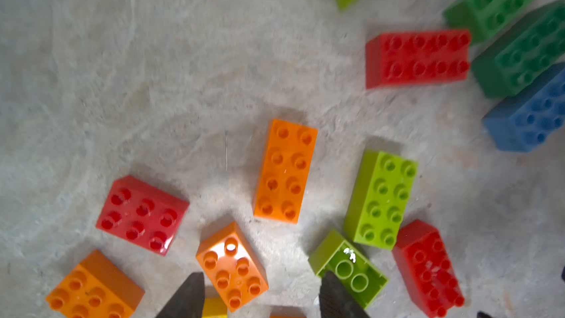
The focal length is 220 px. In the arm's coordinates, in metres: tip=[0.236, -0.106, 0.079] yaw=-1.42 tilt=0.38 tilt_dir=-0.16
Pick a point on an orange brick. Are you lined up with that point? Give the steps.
Orange brick: pixel (232, 267)
Going straight down, the gripper lands at: (251, 215)
Gap right in the picture: about -0.014 m
Gap up in the picture: about -0.026 m
Picture right, in the arm's axes = (cos(yaw), sin(yaw)) = (cos(-1.42), sin(-1.42)) = (0.150, -0.989)
Picture up, in the arm's axes = (-sin(yaw), cos(yaw)) = (0.989, 0.150)
Move = gap right * picture right + gap up * picture up = -0.014 * (0.150, -0.989) + (-0.026) * (0.989, 0.150) = (-0.028, 0.010) m
New position = tip + move = (0.236, -0.106) + (-0.028, 0.010) = (0.208, -0.096) m
Length of the move = sqrt((-0.028)^2 + 0.010^2) = 0.030 m
Lined up (within 0.02 m)? 0.030 >= 0.02, so no
